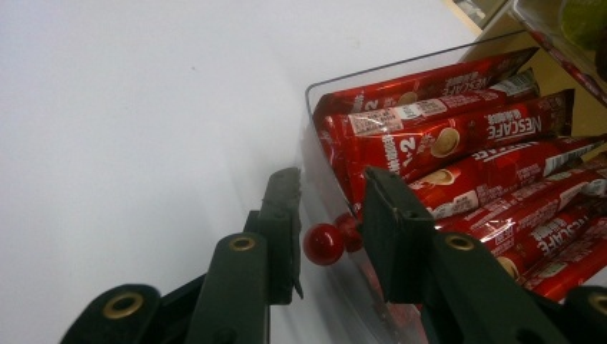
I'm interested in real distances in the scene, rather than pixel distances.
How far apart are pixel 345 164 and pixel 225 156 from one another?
0.086 metres

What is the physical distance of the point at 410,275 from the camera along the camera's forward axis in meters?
0.075

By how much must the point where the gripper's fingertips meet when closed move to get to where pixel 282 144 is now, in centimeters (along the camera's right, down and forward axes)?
(-2.1, -2.4, 8.1)

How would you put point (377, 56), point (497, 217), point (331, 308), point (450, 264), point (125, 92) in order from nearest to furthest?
point (450, 264)
point (497, 217)
point (331, 308)
point (125, 92)
point (377, 56)

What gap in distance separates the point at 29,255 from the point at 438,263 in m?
0.148

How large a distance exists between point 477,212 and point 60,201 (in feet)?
0.583

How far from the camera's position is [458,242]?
0.070 metres

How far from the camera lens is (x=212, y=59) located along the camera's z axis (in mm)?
214

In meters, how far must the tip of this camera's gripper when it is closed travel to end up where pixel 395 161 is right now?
0.029

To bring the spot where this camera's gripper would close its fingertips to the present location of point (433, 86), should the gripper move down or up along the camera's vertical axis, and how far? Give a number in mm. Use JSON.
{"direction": "up", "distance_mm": 49}

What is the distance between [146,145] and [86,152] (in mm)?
27

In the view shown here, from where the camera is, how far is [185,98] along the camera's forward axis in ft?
0.615

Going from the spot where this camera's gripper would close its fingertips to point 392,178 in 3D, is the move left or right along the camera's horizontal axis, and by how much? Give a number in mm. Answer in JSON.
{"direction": "right", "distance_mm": 18}

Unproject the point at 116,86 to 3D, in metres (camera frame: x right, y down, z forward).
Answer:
(-0.106, -0.048, 0.176)

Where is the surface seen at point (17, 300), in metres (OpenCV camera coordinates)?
(-0.104, 0.047, 0.113)

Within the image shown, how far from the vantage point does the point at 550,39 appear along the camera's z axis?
13.5cm

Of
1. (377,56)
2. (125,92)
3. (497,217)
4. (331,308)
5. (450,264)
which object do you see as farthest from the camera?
(377,56)

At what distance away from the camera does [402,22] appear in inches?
13.51

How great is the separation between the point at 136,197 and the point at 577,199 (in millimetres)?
204

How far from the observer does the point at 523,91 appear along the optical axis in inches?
6.56

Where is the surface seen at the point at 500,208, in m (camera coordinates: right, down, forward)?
(0.085, 0.016, 0.133)

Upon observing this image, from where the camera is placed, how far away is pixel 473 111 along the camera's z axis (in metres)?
0.152

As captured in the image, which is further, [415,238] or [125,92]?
[125,92]

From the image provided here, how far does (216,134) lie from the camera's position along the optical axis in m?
0.181

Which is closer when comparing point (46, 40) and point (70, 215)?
point (70, 215)

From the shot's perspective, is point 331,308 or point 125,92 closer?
point 331,308

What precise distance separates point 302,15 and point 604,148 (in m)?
0.238
